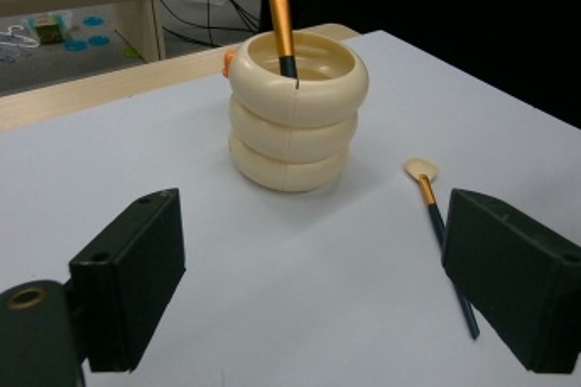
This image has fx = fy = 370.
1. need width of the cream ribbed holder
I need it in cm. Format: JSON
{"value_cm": 9.3}
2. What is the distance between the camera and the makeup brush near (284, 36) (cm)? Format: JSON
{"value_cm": 27.1}
